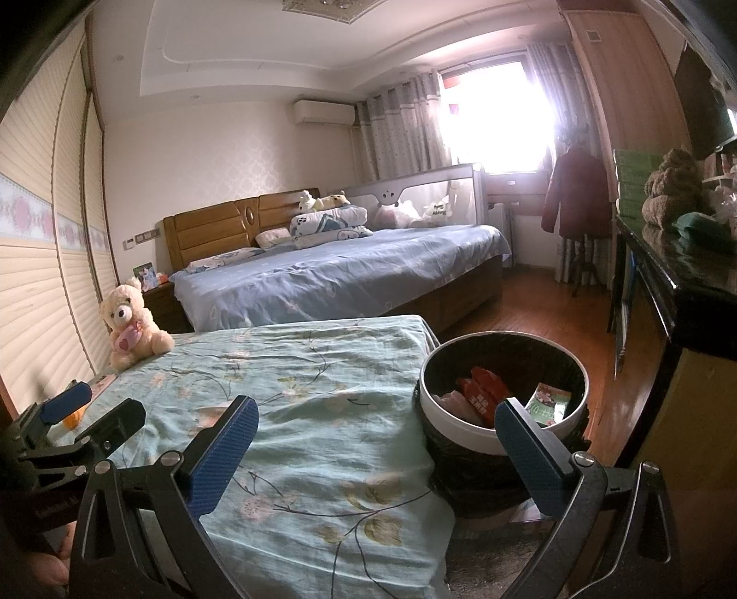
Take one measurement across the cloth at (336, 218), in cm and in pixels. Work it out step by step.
Real size ≈ 59.1 cm
Endpoints: (289, 228), (366, 212)
Size in pixels = √((366 - 289)² + (228 - 212)²) = 79 px
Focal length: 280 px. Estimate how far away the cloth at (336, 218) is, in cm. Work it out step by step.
Distance = focal length × real size / size in pixels = 280 × 59.1 / 79 = 209.5 cm
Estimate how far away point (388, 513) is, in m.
0.176
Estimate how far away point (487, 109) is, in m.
2.079
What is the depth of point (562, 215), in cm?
169.8
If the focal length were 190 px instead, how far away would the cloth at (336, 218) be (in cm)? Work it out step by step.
Distance = focal length × real size / size in pixels = 190 × 59.1 / 79 = 142.1 cm
